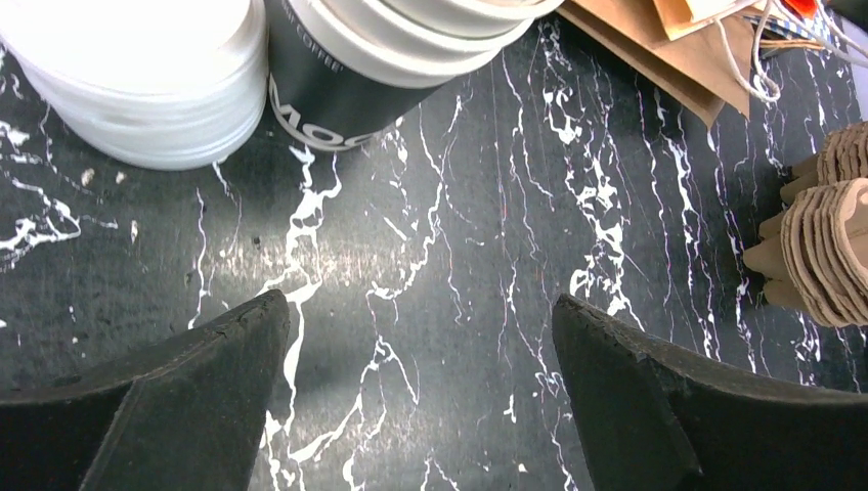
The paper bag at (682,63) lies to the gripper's right.
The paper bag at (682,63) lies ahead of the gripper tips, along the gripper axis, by 0.235 metres.
